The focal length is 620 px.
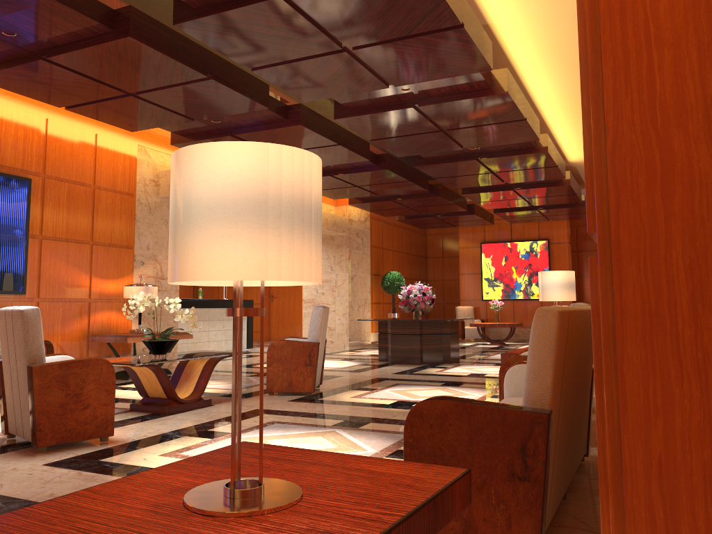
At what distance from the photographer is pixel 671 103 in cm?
117

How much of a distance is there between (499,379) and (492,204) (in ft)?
33.2

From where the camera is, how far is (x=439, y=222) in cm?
1715

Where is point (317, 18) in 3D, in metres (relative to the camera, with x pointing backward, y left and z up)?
(-5.01, 0.31, 1.82)

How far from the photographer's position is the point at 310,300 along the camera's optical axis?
15568mm

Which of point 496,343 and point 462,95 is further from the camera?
point 496,343

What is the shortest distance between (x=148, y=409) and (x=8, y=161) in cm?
396

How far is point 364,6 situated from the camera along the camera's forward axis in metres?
4.82

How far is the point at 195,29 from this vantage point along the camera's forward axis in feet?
17.0

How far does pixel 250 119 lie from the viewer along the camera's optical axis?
8.00 meters

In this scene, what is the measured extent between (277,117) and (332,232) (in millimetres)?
6956

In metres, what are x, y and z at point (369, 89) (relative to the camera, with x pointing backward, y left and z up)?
(-6.64, -0.15, 1.65)

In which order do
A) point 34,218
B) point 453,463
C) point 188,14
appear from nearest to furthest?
1. point 453,463
2. point 188,14
3. point 34,218

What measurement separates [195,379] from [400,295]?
17.7ft

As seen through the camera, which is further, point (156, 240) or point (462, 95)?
point (156, 240)

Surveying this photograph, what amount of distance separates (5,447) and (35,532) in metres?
3.72

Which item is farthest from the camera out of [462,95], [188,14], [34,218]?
[34,218]

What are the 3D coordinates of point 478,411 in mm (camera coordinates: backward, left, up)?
(-2291, -456, -631)

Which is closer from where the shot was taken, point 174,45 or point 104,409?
point 104,409

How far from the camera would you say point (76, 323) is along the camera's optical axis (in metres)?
8.32

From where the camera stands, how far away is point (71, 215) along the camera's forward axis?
8327mm

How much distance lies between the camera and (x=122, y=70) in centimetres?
607

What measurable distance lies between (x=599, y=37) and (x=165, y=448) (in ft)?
12.7
